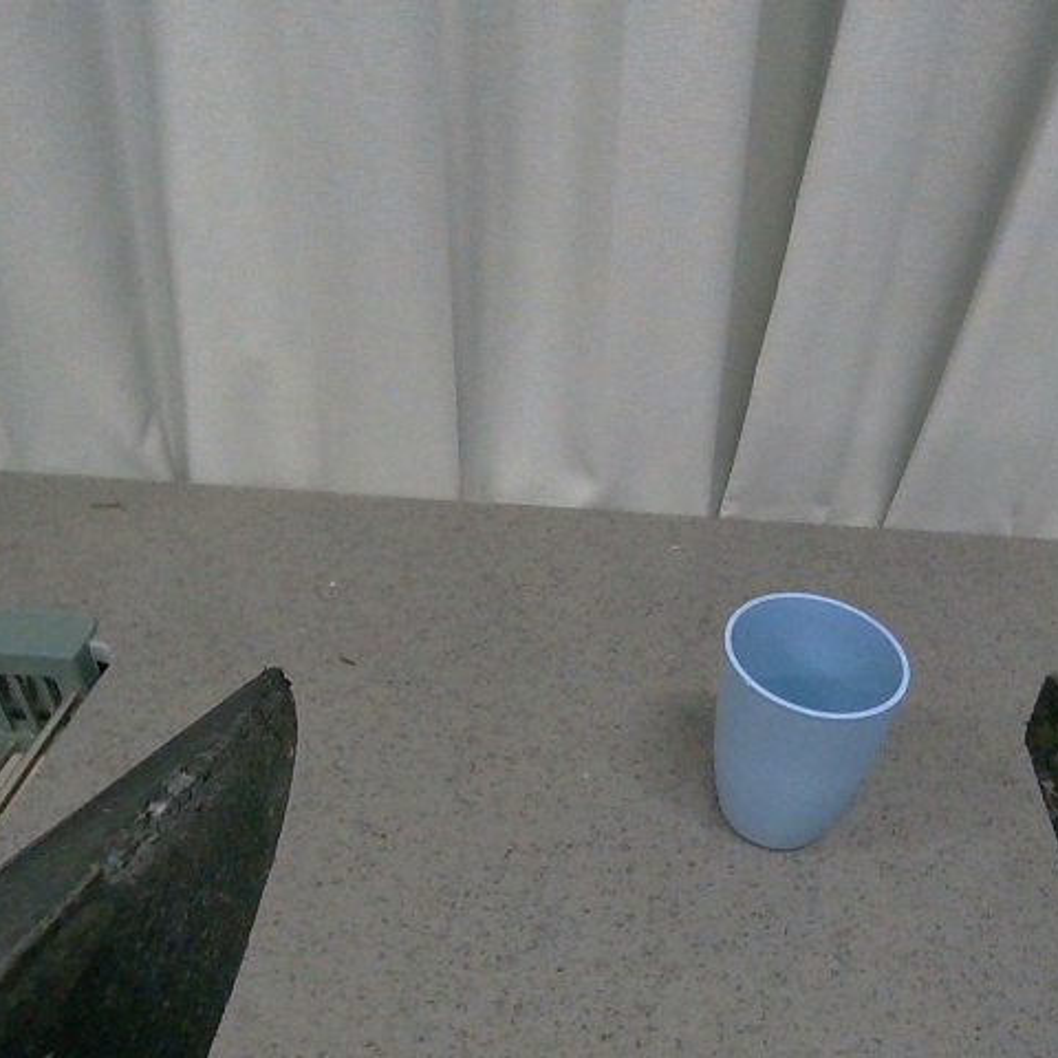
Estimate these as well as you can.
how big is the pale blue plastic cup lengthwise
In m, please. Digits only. 0.117
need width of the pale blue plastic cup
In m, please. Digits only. 0.071
